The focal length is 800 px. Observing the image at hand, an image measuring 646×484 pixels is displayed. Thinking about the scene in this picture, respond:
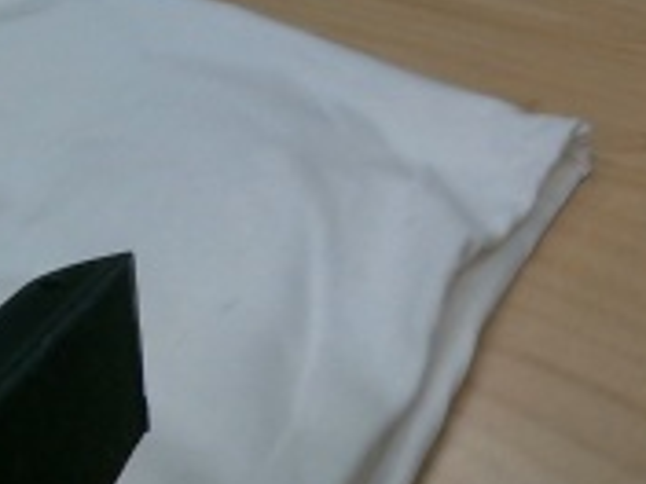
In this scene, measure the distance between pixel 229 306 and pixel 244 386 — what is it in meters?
0.029

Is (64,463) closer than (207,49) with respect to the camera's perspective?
Yes

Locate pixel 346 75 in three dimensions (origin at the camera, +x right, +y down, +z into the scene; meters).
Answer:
(0.009, -0.059, 0.282)

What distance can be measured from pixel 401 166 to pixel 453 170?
16mm

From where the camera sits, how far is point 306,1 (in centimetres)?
34.8

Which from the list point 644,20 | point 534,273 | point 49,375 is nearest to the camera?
point 49,375

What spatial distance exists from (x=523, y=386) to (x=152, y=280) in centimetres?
10.5

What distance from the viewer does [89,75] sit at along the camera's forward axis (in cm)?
30.8

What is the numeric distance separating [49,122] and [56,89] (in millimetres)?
21

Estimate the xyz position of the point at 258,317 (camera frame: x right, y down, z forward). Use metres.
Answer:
(-0.016, 0.019, 0.208)

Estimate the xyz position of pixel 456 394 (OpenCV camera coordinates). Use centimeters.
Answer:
(3.2, 3.6, 18.7)

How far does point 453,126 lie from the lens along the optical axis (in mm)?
249

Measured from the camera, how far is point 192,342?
20.5cm

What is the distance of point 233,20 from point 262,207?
0.357 ft

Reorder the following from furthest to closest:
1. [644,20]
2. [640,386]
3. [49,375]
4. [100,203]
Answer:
1. [644,20]
2. [100,203]
3. [640,386]
4. [49,375]

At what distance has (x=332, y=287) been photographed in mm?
210

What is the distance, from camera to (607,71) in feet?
0.912

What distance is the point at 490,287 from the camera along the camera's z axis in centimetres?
20.6

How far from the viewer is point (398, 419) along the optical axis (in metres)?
0.179

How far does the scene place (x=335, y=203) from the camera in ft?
0.776

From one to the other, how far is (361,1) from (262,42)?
0.200 ft

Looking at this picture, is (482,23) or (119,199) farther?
(482,23)
